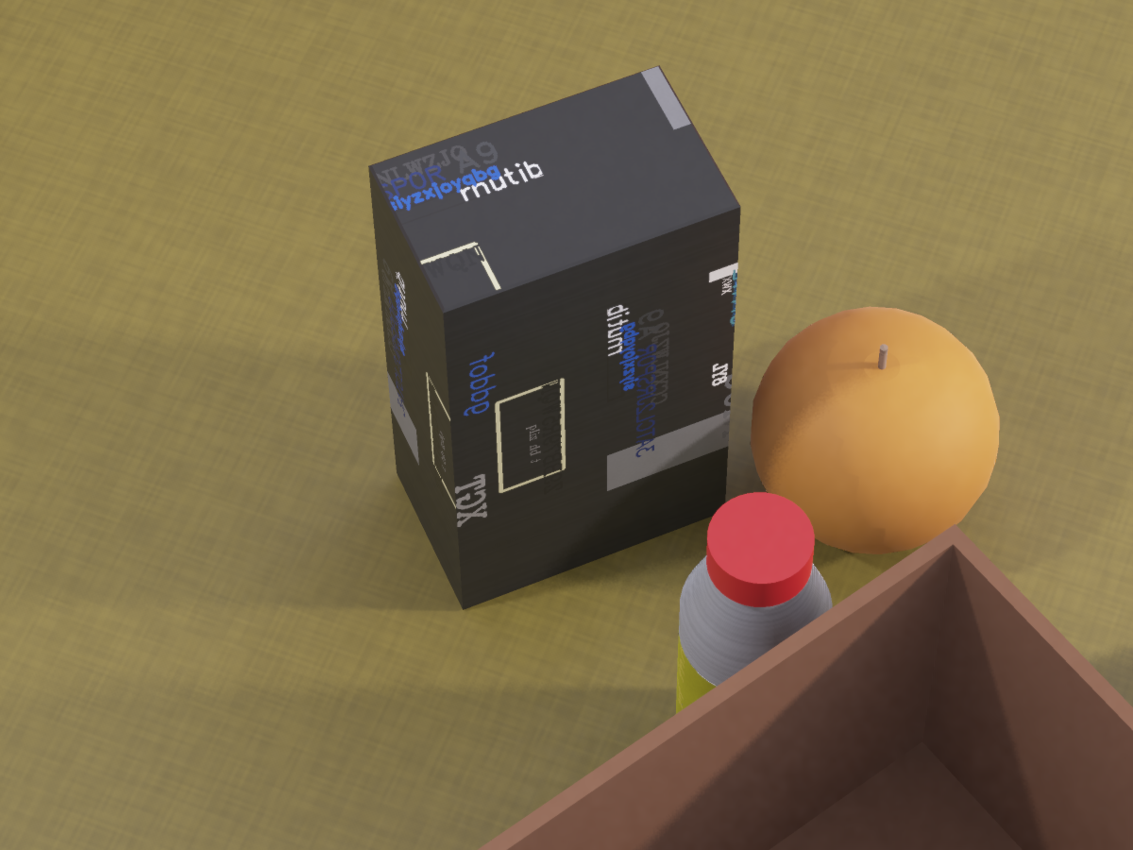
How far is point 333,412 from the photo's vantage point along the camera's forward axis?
3.835ft

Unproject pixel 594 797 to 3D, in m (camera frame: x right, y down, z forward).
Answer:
(0.008, 0.101, 0.961)

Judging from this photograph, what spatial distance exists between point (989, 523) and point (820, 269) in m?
0.11

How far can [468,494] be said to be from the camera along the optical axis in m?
1.07

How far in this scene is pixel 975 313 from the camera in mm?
1188

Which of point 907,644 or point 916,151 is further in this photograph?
point 916,151

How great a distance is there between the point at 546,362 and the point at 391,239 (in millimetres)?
57

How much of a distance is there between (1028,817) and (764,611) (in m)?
0.12

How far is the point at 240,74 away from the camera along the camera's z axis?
124.8 centimetres

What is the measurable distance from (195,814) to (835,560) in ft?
0.72

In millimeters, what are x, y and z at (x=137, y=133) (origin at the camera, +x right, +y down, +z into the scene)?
(-149, -101, 1234)

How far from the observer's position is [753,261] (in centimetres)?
120.1

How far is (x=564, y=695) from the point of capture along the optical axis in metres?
1.11

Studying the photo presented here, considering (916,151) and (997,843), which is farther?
(916,151)

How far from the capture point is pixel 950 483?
1.09 m

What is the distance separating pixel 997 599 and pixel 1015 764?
2.90 inches

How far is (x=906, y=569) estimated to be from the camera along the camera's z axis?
99.4cm

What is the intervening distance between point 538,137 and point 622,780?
0.623ft

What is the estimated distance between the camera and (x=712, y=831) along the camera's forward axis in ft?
3.40

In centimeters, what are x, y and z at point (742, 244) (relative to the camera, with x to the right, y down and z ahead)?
(6.0, -6.1, 120.5)

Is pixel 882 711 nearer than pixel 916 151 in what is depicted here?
Yes
